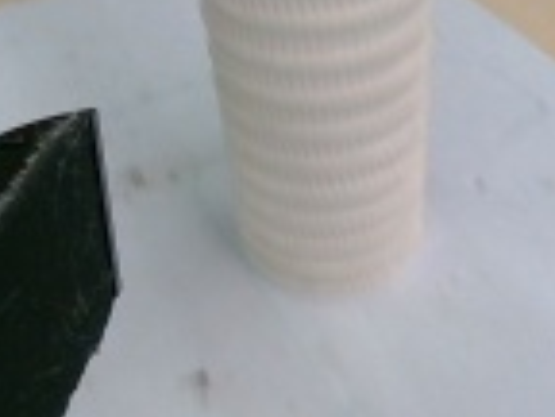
Operator: More than 20 cm between the camera and the surface at column 398, row 214?
Robot: Yes
Operator: How far away from the viewer does the surface at column 553, row 364 sit, in centimetres?
Robot: Its depth is about 31.2 cm.
Operator: depth of the surface at column 279, row 349
Use centimetres.
Robot: Roughly 33.0 cm from the viewpoint.
Operator: Is the surface at column 449, row 237 more than 23 cm from where the picture was taken?
Robot: Yes
Operator: Length of the straight line joining the surface at column 132, row 287 and the surface at column 553, row 364, in centimetres?
Robot: Just about 17.4 cm.
Operator: How far from the camera would you say the surface at column 379, row 256 is, in centimetres?
Robot: I'd estimate 33.4 cm.
Operator: Find out if the surface at column 132, row 287 is farther than 15 cm from the camera
Robot: Yes
Operator: The surface at column 468, row 283 is how far from the camera, in centimetres?
Robot: Maybe 34.3 cm.
